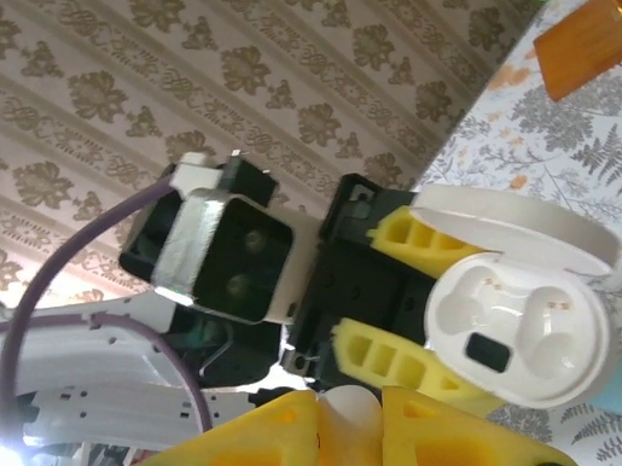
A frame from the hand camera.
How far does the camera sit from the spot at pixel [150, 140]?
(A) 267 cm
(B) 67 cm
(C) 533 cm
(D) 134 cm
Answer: (B)
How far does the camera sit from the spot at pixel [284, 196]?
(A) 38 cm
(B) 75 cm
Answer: (B)
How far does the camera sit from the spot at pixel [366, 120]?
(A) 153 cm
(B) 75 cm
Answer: (B)
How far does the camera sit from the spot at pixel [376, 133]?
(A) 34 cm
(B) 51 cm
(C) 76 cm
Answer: (C)
